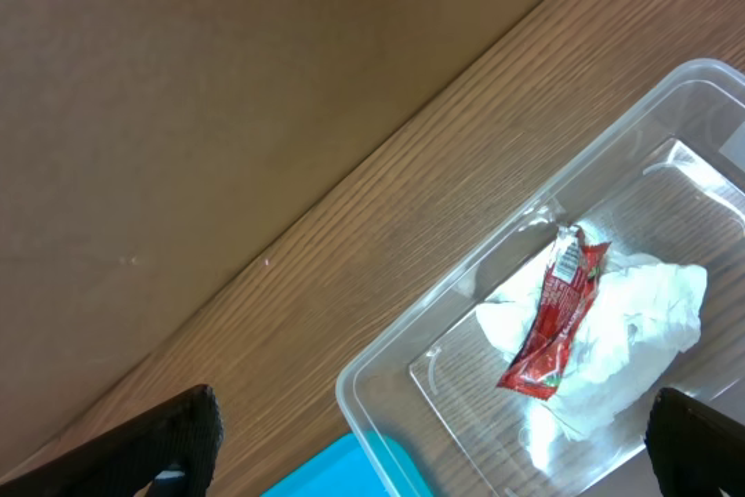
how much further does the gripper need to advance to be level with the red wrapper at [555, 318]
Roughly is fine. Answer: Estimated 8 inches.
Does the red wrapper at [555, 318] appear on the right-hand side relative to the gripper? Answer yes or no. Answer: Yes
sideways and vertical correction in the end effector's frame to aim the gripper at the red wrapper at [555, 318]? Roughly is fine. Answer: Shift 3 inches right and 4 inches down.
